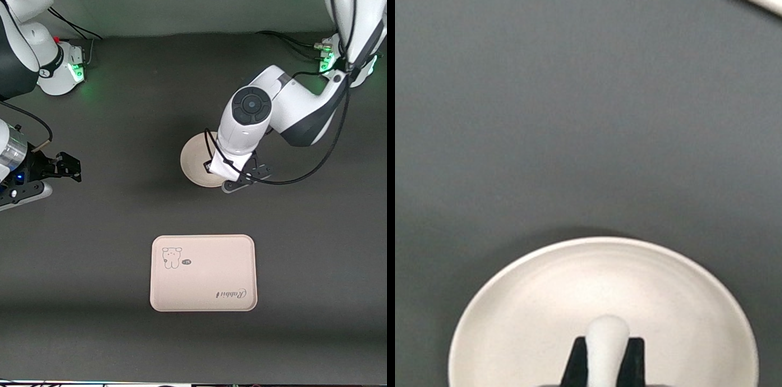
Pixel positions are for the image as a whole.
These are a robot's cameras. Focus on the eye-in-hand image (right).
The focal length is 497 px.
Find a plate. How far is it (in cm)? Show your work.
Pixel: (516, 322)
Opposite edges: (455, 330), (749, 323)
Size in pixels = √((749 − 455)² + (330 − 323)²) = 294 px
True size ≈ 18.2 cm
Distance from the camera = focal length × true size ÷ size in pixels = 497 × 18.2 ÷ 294 = 30.8 cm
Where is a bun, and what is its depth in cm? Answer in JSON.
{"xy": [604, 337], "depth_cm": 15.1}
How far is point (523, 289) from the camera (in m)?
0.310
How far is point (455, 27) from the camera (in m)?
0.278
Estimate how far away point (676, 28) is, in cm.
28.4
